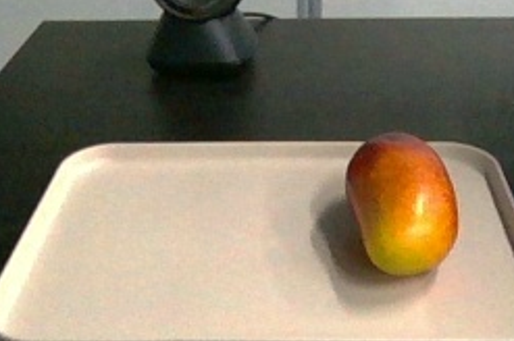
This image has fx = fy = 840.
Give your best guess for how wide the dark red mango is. 5.8 centimetres
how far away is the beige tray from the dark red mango 13.5 centimetres
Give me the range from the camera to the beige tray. 48.2 centimetres
